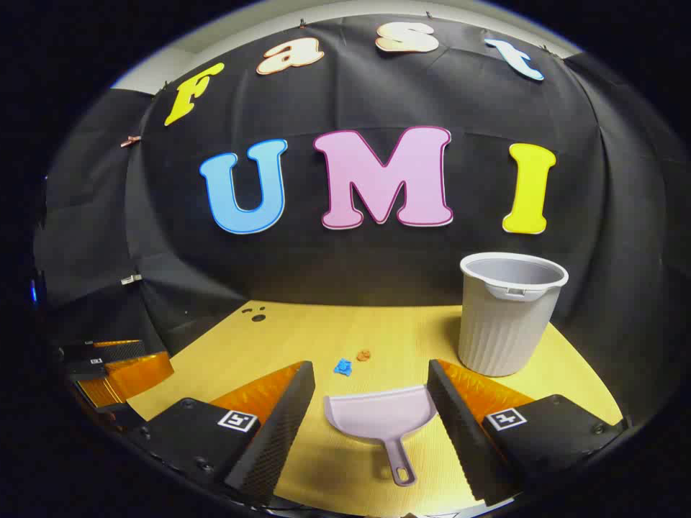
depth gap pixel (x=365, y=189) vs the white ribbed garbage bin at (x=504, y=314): 297 millimetres
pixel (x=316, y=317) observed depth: 734 millimetres
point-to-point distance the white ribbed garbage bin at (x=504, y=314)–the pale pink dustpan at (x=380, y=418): 301 millimetres
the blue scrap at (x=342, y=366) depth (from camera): 464 millimetres
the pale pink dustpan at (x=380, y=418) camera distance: 311 millimetres
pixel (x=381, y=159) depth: 563 millimetres
